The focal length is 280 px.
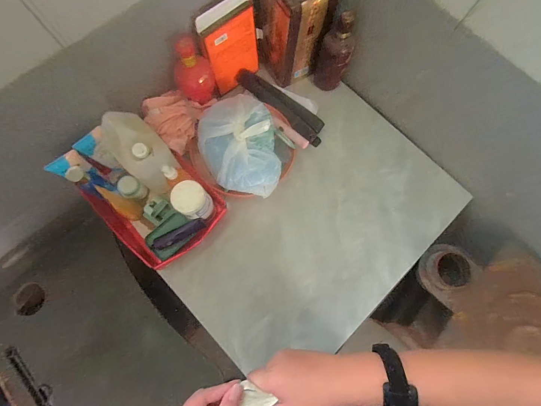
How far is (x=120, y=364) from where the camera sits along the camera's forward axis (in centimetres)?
77.5

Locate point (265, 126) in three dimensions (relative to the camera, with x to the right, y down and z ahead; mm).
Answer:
(-12, -176, 648)

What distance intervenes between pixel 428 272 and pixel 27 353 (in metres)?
1.070

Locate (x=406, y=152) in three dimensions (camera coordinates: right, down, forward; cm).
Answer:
(41.8, -15.4, 86.1)

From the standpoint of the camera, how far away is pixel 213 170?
29.61 inches

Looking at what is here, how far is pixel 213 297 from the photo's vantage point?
73.3 cm

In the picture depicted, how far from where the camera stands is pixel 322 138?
2.793ft

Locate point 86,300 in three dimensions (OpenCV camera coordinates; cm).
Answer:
(-57.7, 30.5, 87.9)

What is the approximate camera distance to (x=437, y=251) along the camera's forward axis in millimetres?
769

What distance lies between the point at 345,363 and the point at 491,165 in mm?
700

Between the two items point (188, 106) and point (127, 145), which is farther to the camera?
point (188, 106)

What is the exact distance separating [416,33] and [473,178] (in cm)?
43.8

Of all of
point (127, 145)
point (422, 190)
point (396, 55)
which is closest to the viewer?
point (127, 145)

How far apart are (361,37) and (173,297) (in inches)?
32.58

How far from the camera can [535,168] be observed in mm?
659

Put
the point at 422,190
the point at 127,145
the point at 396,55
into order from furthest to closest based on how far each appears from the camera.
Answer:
the point at 422,190 > the point at 396,55 > the point at 127,145

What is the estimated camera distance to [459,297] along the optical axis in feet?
2.420

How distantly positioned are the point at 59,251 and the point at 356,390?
0.961m

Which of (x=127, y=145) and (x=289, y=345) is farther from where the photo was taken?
(x=289, y=345)

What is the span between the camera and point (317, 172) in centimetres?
82.7

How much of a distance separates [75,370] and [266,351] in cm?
49.9

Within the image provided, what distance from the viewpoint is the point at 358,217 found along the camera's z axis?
0.802 meters

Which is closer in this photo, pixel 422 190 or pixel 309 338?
pixel 309 338
